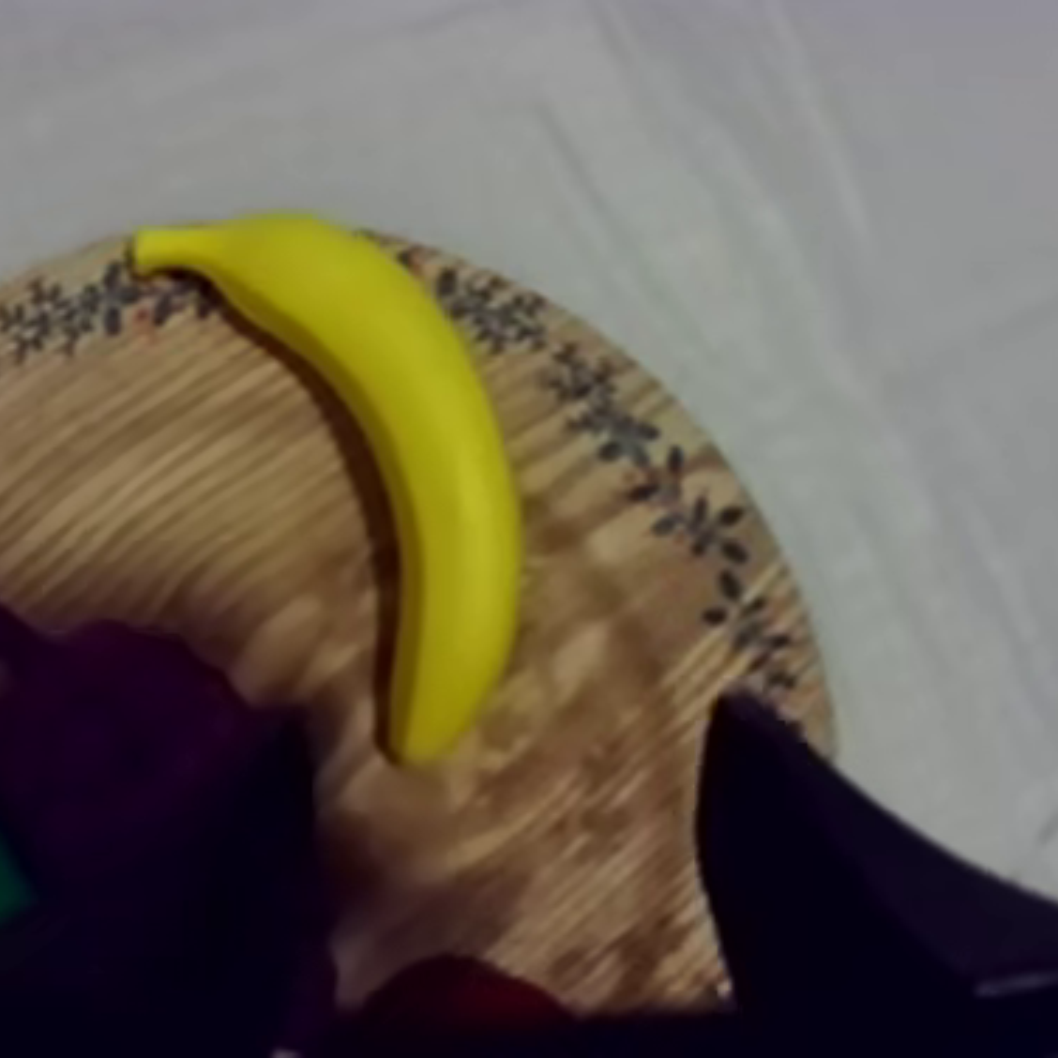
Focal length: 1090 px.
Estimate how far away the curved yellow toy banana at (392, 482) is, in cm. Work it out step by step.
Physical size ~ 13.8 cm
Edge pixels: (254, 218), (496, 681)
Size in the image = sqrt((496 - 254)**2 + (681 - 218)**2) = 522 px
Distance = focal length * physical size / size in the image = 1090 * 13.8 / 522 = 28.8 cm
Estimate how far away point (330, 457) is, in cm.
29.5
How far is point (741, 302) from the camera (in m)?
0.358
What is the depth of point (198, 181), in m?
0.320
